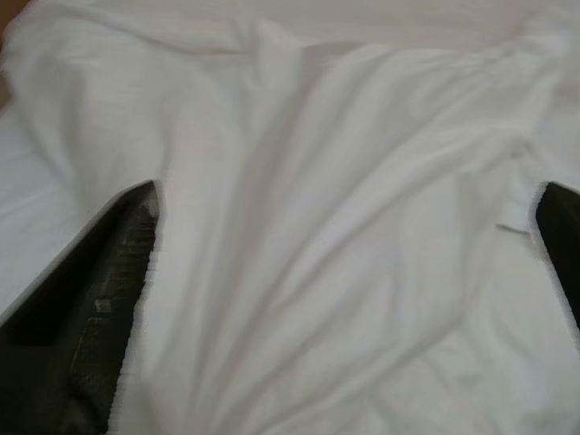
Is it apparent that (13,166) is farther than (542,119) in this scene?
Yes

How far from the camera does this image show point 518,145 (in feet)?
1.64

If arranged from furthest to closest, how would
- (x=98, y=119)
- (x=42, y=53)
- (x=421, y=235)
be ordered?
(x=42, y=53), (x=98, y=119), (x=421, y=235)

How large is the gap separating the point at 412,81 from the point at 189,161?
0.24 metres

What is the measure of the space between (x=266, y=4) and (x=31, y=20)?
468 millimetres

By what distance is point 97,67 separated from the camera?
67.1cm

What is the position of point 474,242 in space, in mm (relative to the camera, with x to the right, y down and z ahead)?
(167, 22, 467)

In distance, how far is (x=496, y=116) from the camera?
50.3 centimetres

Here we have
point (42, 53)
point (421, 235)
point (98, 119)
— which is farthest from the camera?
point (42, 53)

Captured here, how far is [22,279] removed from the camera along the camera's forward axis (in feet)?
1.76

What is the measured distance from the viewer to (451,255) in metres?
0.46

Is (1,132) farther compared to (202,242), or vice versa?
(1,132)

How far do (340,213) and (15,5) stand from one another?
7.826ft

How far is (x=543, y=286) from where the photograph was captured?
0.46m

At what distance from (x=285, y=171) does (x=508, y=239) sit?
8.84 inches

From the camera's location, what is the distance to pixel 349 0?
115.2 cm

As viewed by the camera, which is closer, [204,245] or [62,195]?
[204,245]

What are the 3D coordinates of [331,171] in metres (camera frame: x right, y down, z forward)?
(0.038, -0.043, 0.477)

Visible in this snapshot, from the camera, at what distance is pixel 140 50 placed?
71.2 centimetres

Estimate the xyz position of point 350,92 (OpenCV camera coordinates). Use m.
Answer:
(0.062, -0.128, 0.533)

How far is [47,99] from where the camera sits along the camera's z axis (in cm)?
69.9

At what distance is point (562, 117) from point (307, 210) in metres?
0.31

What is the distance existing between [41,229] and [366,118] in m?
0.38
